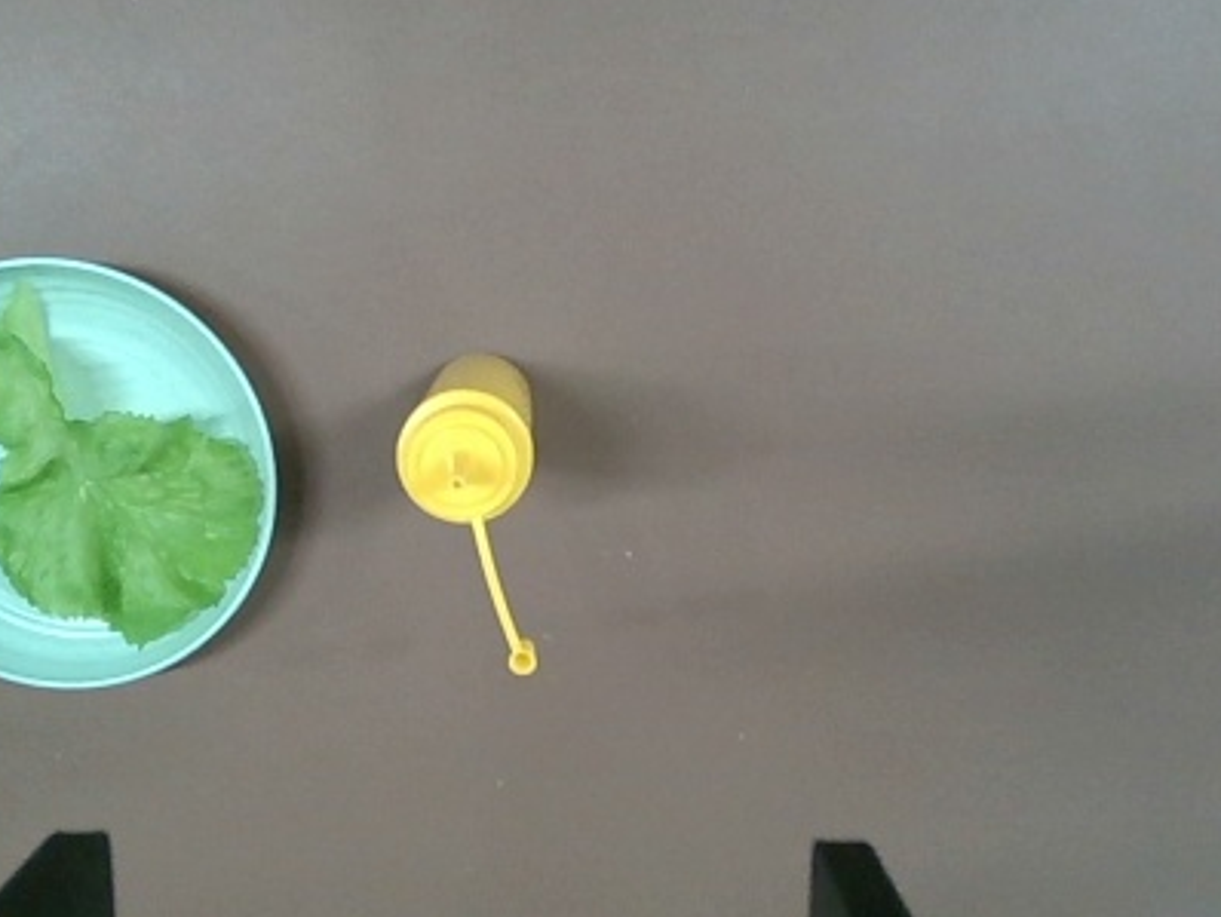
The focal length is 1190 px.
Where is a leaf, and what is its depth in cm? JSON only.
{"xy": [124, 513], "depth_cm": 54.3}
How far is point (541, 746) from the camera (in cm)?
58.4
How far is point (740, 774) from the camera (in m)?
0.588
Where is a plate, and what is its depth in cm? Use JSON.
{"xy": [130, 351], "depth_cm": 54.0}
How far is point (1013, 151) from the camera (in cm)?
53.1
